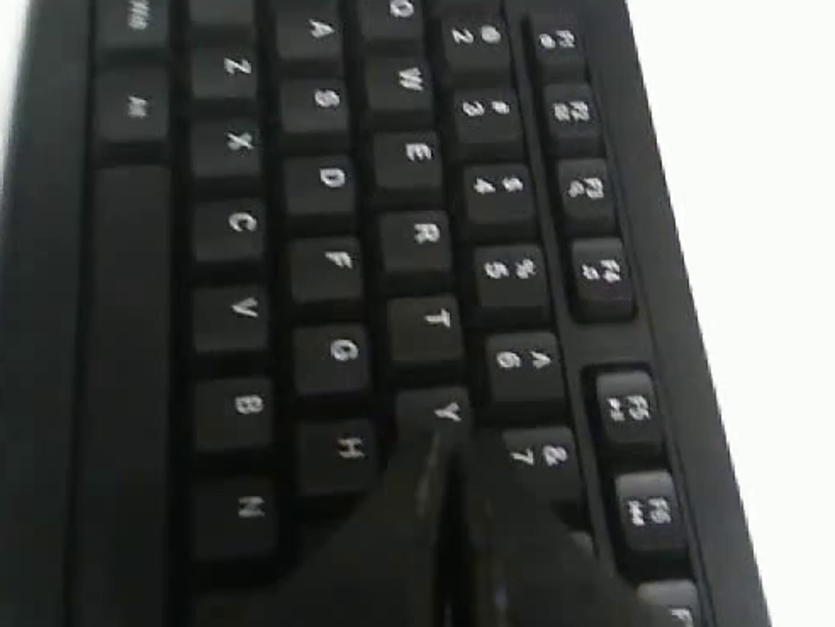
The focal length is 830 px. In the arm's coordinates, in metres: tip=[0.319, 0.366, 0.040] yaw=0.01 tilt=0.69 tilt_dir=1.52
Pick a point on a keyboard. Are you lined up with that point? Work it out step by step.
Keyboard: pixel (336, 201)
Going straight down, the gripper lands at: (434, 545)
Error right in the picture ≈ -0.021 m
Error up in the picture ≈ 0.068 m
Picture right, in the arm's axes = (cos(yaw), sin(yaw)) = (cos(0.01), sin(0.01)) = (1.000, 0.010)
Picture up, in the arm's axes = (-sin(yaw), cos(yaw)) = (-0.010, 1.000)
Move = error right × picture right + error up × picture up = -0.021 × (1.000, 0.010) + 0.068 × (-0.010, 1.000) = (-0.022, 0.068) m
Goal = tip + move = (0.319, 0.366) + (-0.022, 0.068) = (0.297, 0.434) m
Length of the move = √((-0.022)² + 0.068²) = 0.071 m
Lined up (within 0.02 m)? 0.071 ≥ 0.02, so no
